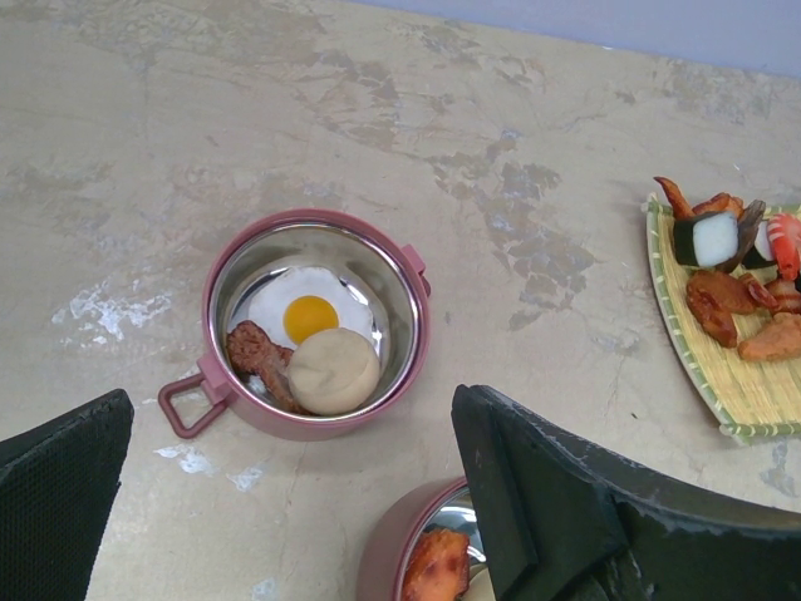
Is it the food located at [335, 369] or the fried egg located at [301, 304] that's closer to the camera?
food
